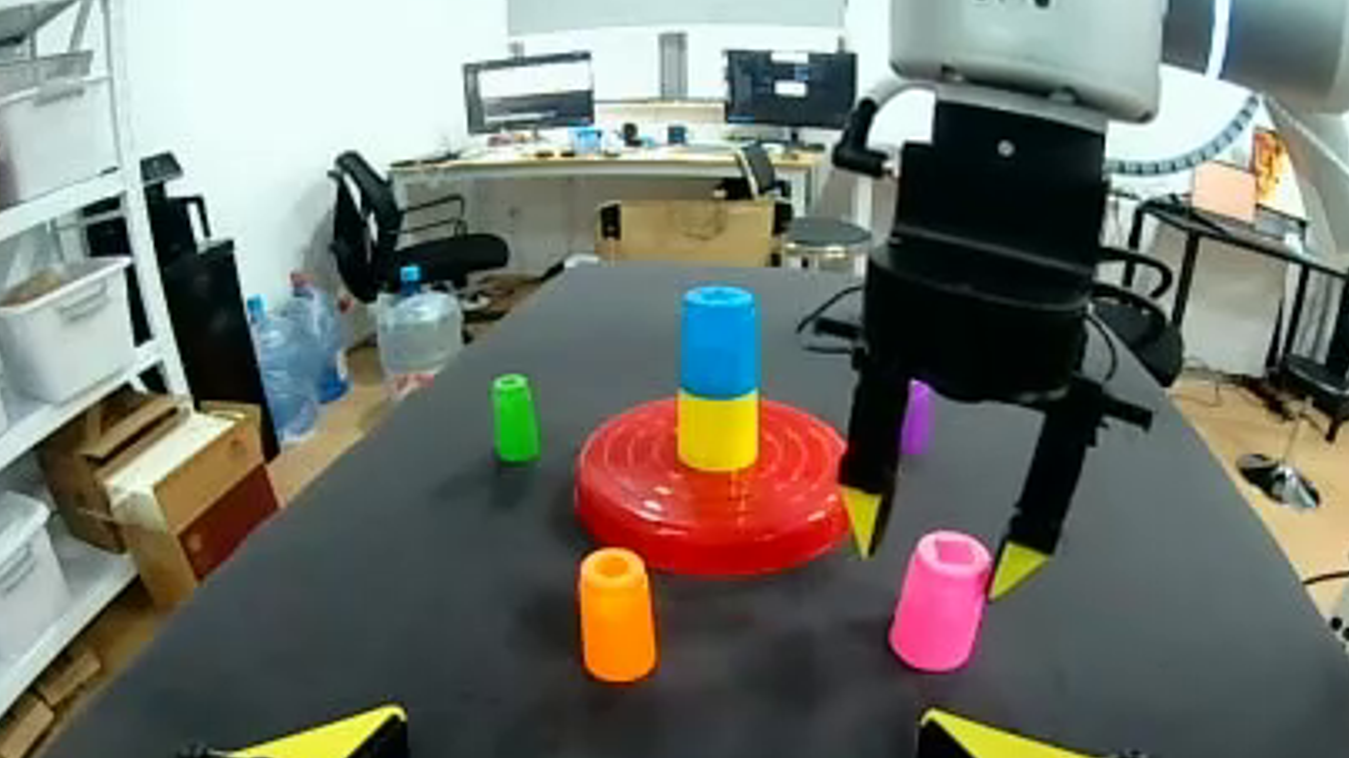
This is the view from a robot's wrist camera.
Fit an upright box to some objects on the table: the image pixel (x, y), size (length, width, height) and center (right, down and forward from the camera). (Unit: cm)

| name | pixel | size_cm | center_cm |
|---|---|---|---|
| orange cup | [619, 642] | [3.0, 2.7, 5.3] | [-2.4, 10.4, 28.9] |

